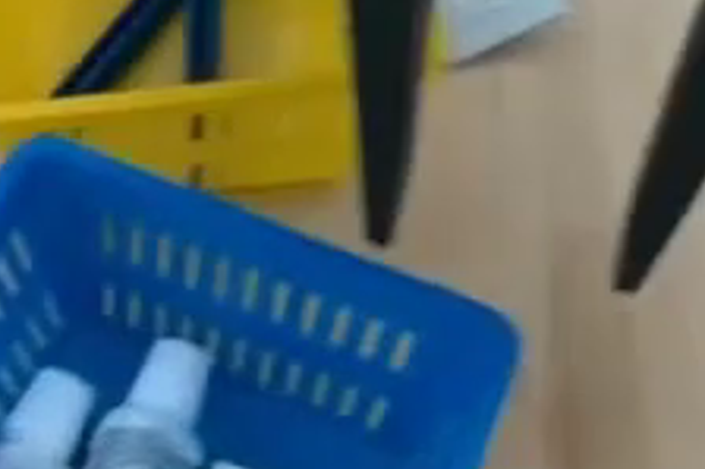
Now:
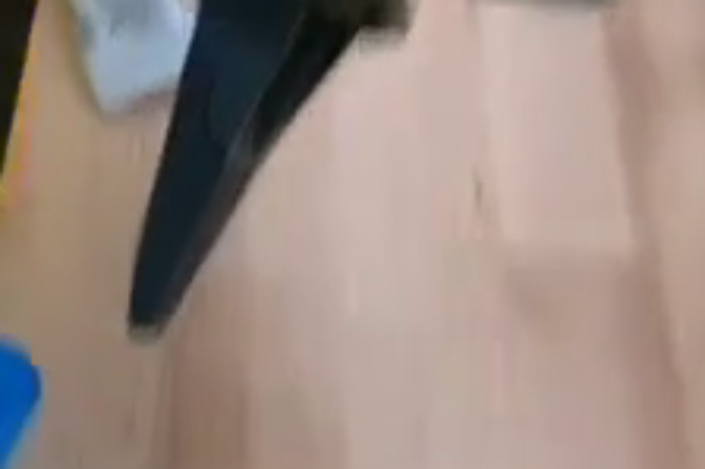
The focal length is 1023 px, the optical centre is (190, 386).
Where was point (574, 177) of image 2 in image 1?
out of view
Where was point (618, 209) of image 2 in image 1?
out of view
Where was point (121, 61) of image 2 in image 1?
[468, 15]
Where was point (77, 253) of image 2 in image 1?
[443, 212]
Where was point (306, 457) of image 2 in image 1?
out of view
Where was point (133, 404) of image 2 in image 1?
[521, 364]
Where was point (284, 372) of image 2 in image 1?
[672, 331]
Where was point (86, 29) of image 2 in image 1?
out of view
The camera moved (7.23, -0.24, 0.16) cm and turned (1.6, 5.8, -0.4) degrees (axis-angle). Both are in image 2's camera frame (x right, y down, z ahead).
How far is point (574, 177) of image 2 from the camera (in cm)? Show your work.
Match in image 1: out of view, so can't triangulate
Estimated depth ≈ 30.8 cm
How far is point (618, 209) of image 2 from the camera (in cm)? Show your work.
Match in image 1: out of view, so can't triangulate
Estimated depth ≈ 30.4 cm
